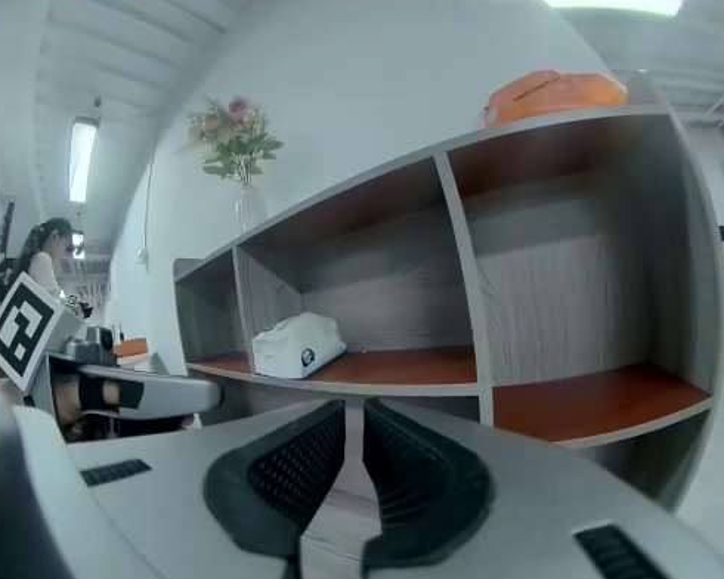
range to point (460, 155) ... 17.9 cm
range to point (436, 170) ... 20.5 cm
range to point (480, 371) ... 17.2 cm
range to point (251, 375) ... 31.4 cm
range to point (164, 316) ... 93.4 cm
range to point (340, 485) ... 41.0 cm
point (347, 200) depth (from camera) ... 25.0 cm
